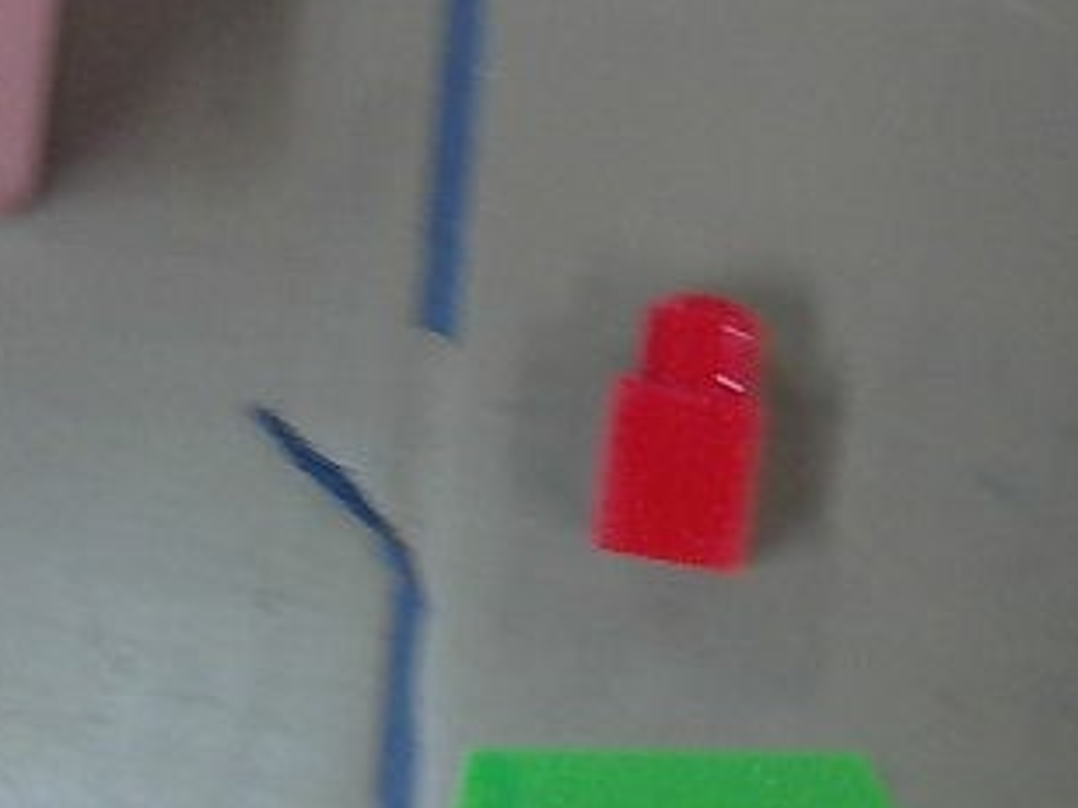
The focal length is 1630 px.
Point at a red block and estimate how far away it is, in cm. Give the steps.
Pixel: (684, 449)
Edges: (669, 559), (702, 296)
Span in pixels = √((702 − 669)² + (559 − 296)²) = 265 px
Real span ≈ 5.6 cm
Distance = focal length × real span ÷ span in pixels = 1630 × 5.6 ÷ 265 = 34.4 cm
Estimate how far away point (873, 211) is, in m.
0.362
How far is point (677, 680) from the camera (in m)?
0.372
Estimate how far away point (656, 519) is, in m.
0.339
